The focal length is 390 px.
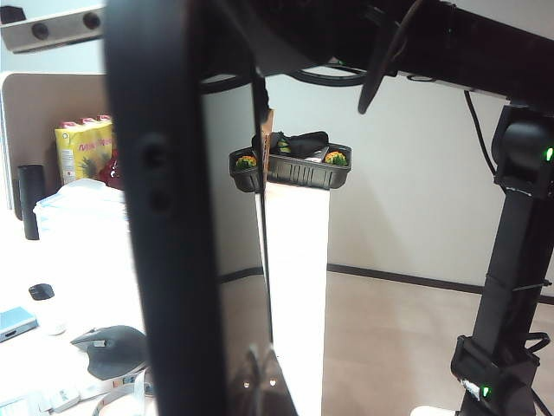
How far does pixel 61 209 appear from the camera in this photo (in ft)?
2.48

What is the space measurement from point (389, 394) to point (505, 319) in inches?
50.43

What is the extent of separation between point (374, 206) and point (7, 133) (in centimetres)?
180.6

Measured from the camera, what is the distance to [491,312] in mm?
420

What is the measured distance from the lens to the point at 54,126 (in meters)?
0.92

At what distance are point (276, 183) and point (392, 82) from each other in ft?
3.10

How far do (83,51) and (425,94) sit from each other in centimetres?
185.8

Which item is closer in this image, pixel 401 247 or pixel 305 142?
pixel 305 142

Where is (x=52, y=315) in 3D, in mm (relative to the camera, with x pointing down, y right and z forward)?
(160, -348, 593)

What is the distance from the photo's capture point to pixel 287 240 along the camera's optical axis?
101.5 centimetres

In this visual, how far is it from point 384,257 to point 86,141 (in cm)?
180.2

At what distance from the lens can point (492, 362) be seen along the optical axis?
1.370 feet

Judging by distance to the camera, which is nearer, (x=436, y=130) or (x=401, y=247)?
(x=436, y=130)

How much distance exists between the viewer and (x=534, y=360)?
42.6 cm

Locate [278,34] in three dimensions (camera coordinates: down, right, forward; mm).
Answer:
(-55, -2, 125)

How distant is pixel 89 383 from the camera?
0.51 metres

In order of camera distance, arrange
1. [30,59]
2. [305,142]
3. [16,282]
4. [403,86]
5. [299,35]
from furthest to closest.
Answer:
[30,59], [403,86], [305,142], [16,282], [299,35]

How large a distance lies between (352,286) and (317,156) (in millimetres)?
952

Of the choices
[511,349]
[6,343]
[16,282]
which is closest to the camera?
[511,349]

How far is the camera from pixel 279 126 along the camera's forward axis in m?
2.19

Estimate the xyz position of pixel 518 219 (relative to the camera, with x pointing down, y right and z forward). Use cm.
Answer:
(1.0, 22.6, 38.3)

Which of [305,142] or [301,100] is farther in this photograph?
[301,100]

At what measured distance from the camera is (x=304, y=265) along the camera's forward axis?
2.920ft
